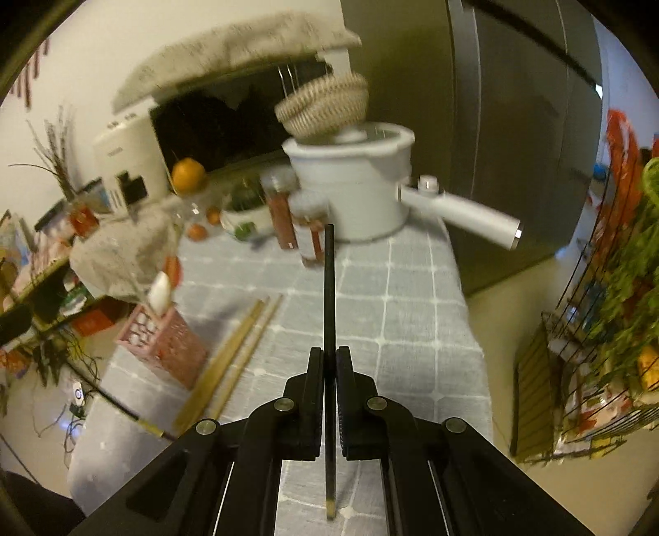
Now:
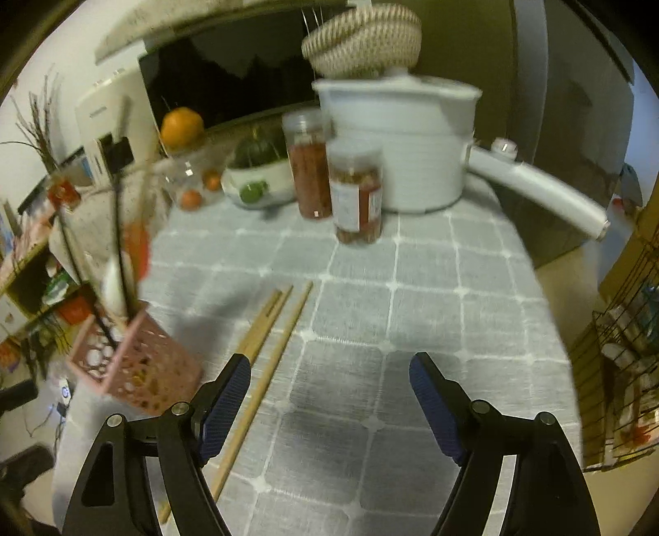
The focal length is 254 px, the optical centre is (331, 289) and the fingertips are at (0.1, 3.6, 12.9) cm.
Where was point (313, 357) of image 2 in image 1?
[279, 342]
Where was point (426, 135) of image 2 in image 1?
[364, 184]
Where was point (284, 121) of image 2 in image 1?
[261, 178]
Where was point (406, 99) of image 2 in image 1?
[345, 160]
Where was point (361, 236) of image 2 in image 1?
[318, 261]
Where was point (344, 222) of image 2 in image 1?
[305, 253]
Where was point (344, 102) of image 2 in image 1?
[302, 164]
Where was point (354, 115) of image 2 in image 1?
[310, 174]
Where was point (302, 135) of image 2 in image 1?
[275, 189]
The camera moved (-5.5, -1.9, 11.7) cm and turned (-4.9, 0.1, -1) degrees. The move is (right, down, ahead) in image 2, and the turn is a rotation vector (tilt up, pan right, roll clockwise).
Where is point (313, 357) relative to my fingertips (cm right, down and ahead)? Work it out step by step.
Match in image 1: (279, 342)
Lens distortion: small
Corrected for the turn = (279, 342) rotated by (4.9, -0.1, 1) degrees = (279, 319)
Shift in y = 319 − 357 = -38 px
Pixels from centre = 319 − 289 = 30 px
Depth = (focal length × move down − pixels from centre × move ahead) ÷ shift = (254 × (-1.9) − 30 × 11.7) ÷ (-38) = (-482.6 − 351) ÷ (-38) = -833.6 ÷ (-38) = 21.9 cm
Right of the camera = (x − centre x) × depth ÷ focal length = (313 − 331) × 21.9 ÷ 254 = -1.6 cm
Down from the camera = (y − centre y) × depth ÷ focal length = (357 − 289) × 21.9 ÷ 254 = 5.9 cm
From the fingertips = (right, down, depth) − fingertips = (-1.6, 5.9, 21.9) − (0.1, 3.6, 12.9) = (-1.7, 2.3, 9.0) cm
Between the fingers? no
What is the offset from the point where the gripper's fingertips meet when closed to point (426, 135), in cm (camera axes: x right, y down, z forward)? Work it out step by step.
Match in image 1: (364, 184)
Lens distortion: too large to triangulate
Depth by eye ≈ 22.6 cm
Right of the camera ≈ 10.4 cm
Down from the camera ≈ -16.9 cm
From the fingertips = (right, down, depth) − fingertips = (10.4, -16.9, 22.6) − (0.1, 3.6, 12.9) = (10.3, -20.5, 9.7) cm
Between the fingers? no
